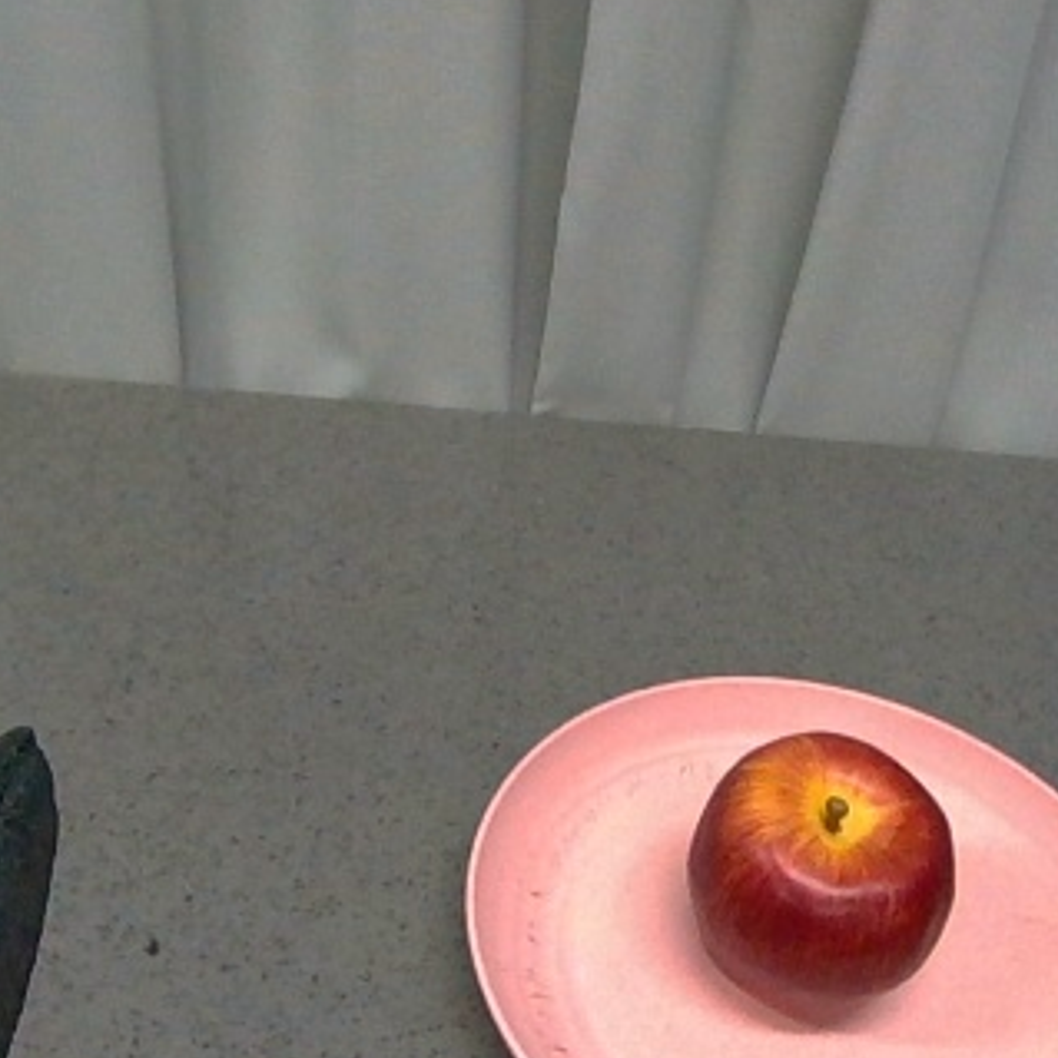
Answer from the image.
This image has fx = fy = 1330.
From this photo, how wide is the apple? Reply in plain English. Answer: About 7.5 centimeters.
The apple — depth? Reply in plain English. Answer: About 38.5 centimeters.
